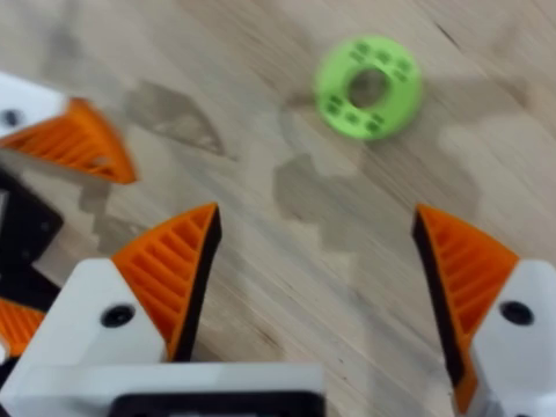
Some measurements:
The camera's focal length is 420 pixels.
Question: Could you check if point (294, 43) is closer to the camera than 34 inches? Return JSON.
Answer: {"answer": true}

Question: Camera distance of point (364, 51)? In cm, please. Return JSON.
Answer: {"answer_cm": 35.4}

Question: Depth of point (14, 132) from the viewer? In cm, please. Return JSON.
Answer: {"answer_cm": 25.0}

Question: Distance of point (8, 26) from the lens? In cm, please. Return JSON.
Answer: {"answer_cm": 41.9}

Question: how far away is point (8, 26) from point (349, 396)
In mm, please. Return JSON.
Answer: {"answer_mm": 509}

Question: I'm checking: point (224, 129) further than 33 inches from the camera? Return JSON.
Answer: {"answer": false}

